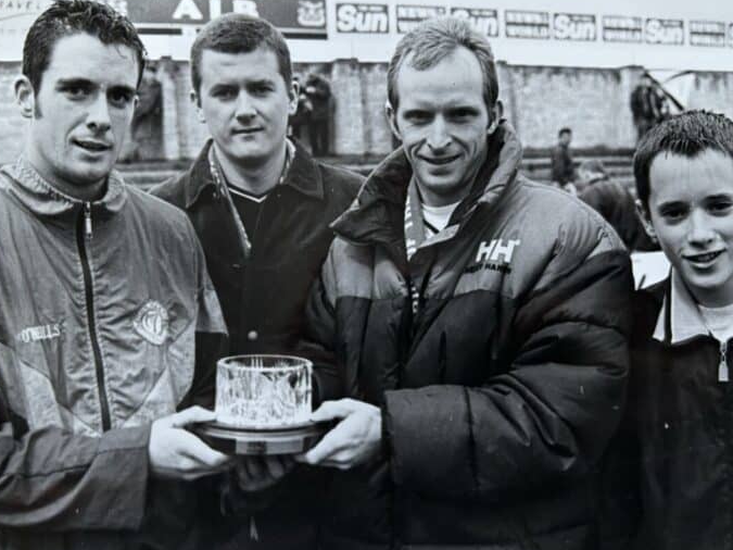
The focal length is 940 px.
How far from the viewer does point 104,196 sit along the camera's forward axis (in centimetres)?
169

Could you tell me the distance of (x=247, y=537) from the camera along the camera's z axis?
1774 millimetres

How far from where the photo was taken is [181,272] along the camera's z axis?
176 cm

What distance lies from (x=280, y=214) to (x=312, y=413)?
39cm

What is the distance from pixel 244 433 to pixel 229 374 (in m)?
0.12

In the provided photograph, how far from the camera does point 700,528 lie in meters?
1.77

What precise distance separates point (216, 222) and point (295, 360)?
299mm

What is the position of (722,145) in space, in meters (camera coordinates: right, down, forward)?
(0.69, -0.25, 1.81)

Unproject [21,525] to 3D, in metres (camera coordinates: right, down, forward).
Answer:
(-0.59, 0.43, 1.63)

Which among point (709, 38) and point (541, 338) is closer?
point (541, 338)

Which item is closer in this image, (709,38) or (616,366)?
(616,366)

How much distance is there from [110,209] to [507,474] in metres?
0.85

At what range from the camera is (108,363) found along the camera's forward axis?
5.45ft

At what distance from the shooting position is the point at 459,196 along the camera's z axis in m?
1.75

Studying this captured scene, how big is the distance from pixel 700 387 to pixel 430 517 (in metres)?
0.57

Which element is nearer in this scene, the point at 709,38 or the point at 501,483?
the point at 501,483

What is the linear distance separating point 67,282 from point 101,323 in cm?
9

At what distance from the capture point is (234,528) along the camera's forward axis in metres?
1.77

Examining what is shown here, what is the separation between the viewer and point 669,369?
5.96 feet

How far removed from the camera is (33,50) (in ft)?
5.50

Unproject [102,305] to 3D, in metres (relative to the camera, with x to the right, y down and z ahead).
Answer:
(-0.47, 0.05, 1.67)
